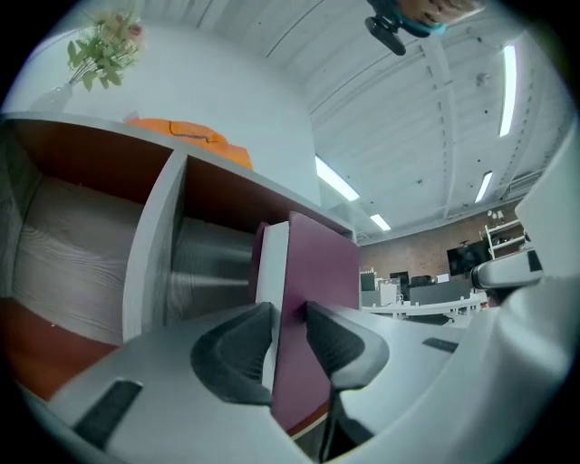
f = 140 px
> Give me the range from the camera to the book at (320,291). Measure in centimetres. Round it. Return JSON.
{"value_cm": 11}
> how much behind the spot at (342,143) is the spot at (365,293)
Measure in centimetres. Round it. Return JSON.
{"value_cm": 40}
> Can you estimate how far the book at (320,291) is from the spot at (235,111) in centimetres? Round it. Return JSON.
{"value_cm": 48}
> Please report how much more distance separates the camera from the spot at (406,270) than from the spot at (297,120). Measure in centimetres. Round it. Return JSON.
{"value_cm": 303}
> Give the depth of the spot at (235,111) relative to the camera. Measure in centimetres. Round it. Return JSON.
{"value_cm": 30}
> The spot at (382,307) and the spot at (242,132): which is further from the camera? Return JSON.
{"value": "spot at (382,307)"}
